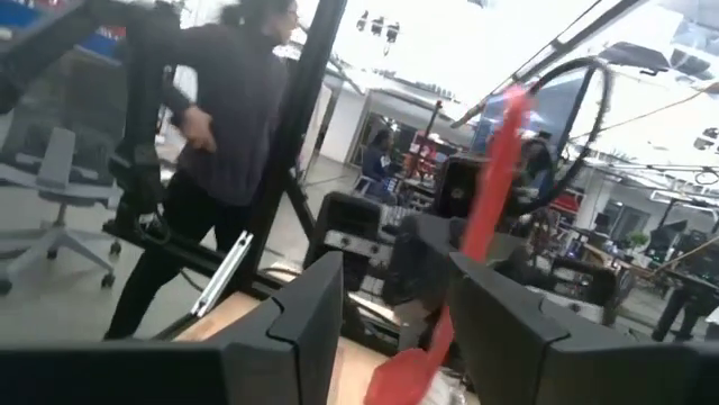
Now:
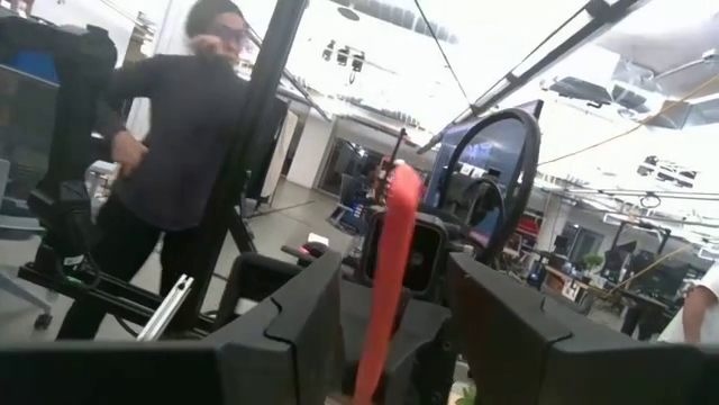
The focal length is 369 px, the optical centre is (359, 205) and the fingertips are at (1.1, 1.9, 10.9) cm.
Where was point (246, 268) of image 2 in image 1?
[334, 205]
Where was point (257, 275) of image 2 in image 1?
[342, 212]
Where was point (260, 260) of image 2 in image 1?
[346, 198]
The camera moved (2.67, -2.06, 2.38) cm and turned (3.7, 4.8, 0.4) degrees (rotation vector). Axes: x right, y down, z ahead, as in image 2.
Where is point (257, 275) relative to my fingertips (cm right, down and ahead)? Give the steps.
Same point in image 1: (342, 212)
Lens distortion: small
Corrected for the turn = (342, 212) rotated by (-3.7, -4.8, -0.4) degrees = (311, 236)
Parallax in x = 311 − 257 = 54 px
Pixels from centre = 311 − 359 = -48 px
Depth = (focal length × move right − pixels from centre × move ahead) ÷ parallax = (369 × 2.67 − (-48) × 2.38) ÷ 54 = (985.23 − (-114.24)) ÷ 54 = 1099.47 ÷ 54 = 20.4 cm
Right of the camera = (x − centre x) × depth ÷ focal length = (257 − 359) × 20.4 ÷ 369 = -5.6 cm
Down from the camera = (y − centre y) × depth ÷ focal length = (275 − 205) × 20.4 ÷ 369 = 3.9 cm
From the fingertips = (right, down, depth) − fingertips = (-5.6, 3.9, 20.4) − (1.1, 1.9, 10.9) = (-6.7, 2.0, 9.5) cm
Is that point where the fingertips would close? no
